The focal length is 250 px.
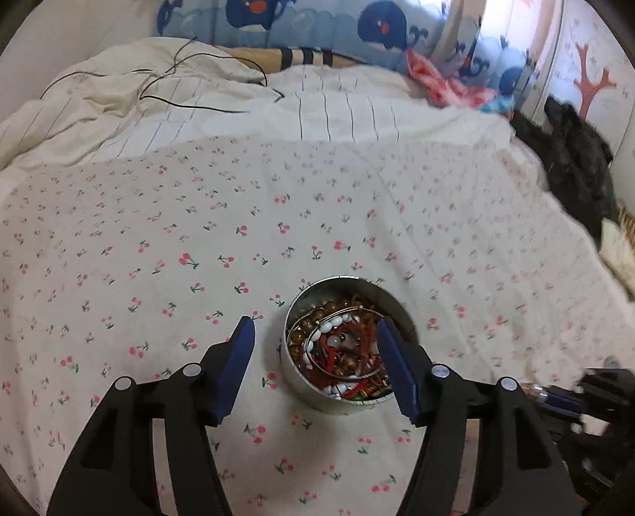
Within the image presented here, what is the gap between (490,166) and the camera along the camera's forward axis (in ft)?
1.572

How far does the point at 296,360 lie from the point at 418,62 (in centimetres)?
100.7

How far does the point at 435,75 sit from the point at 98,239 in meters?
1.010

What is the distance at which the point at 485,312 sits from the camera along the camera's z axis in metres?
0.231

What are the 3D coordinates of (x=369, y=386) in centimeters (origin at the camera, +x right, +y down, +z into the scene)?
(3.5, 8.6, 15.0)

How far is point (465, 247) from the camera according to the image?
294mm

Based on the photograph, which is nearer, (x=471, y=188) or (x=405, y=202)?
(x=405, y=202)

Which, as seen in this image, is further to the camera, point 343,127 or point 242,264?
point 343,127

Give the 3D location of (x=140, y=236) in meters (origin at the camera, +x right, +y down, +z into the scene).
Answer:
(-0.187, -0.023, 0.217)

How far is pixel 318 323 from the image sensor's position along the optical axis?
0.185 meters

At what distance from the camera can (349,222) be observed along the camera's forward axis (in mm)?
295

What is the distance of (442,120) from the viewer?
539 mm

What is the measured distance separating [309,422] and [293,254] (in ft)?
0.519

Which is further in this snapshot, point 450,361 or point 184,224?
point 184,224

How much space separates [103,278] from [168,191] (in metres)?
0.147

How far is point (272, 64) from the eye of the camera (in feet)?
2.006

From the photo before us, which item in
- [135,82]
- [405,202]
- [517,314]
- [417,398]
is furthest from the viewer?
[135,82]

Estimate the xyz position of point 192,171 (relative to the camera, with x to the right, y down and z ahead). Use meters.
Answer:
(-0.175, -0.122, 0.306)

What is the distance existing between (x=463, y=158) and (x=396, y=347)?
0.536 metres

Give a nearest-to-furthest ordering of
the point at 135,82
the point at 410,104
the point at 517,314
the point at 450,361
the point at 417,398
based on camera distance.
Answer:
the point at 417,398 < the point at 450,361 < the point at 517,314 < the point at 135,82 < the point at 410,104

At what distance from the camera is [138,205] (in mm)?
251

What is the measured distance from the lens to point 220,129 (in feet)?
1.241

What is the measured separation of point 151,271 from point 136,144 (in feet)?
1.065
